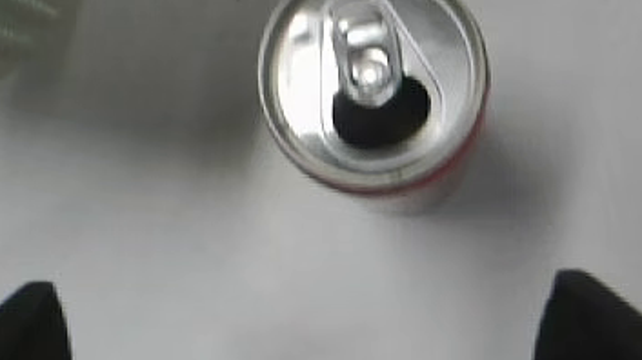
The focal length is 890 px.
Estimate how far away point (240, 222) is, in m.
0.35
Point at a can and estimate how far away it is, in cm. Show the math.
Pixel: (371, 73)
Endpoints: (264, 34), (480, 120)
Span in pixels = √((480 - 264)² + (120 - 34)²) = 232 px
True span ≈ 5.3 cm
Distance = focal length · true span / span in pixels = 890 · 5.3 / 232 = 20.3 cm
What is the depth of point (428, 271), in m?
0.34
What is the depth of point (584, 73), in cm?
33.7
